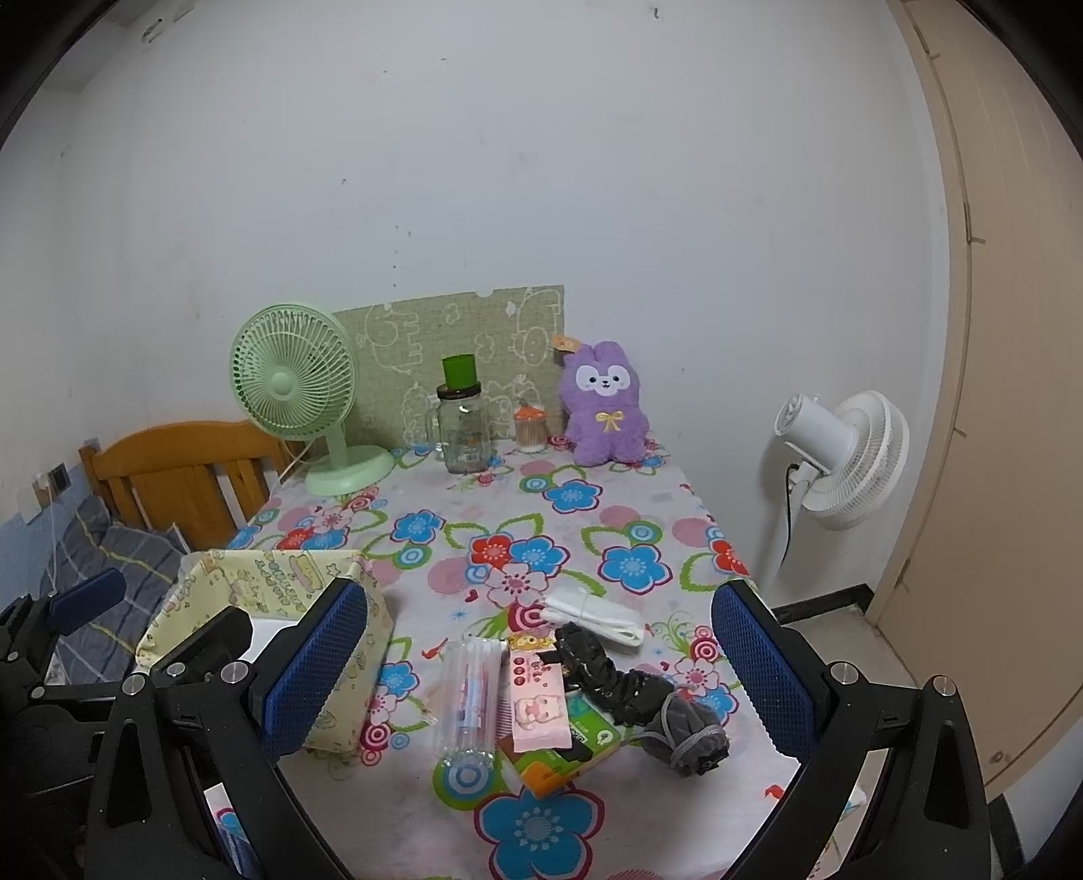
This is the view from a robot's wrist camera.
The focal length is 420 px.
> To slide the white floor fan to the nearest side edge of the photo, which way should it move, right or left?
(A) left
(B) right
(B)
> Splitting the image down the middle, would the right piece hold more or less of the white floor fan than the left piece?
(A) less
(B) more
(B)
